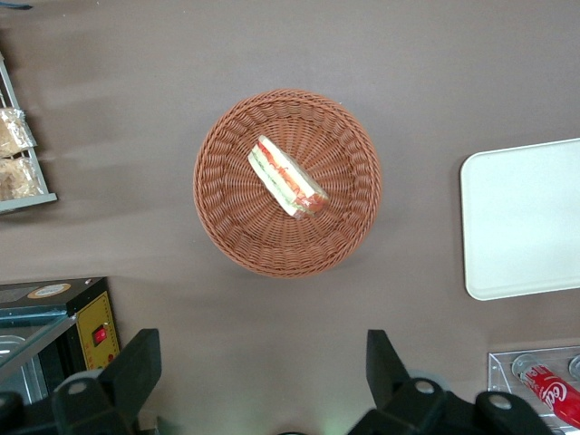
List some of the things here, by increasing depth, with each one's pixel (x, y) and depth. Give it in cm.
- black toaster oven: [51, 332]; 48.4 cm
- wrapped sandwich: [292, 187]; 48.6 cm
- packaged bread: [15, 137]; 55.3 cm
- red soda bottle: [563, 399]; 56.1 cm
- packaged bread: [18, 178]; 56.9 cm
- brown wicker basket: [235, 209]; 59.9 cm
- white tray: [521, 206]; 60.4 cm

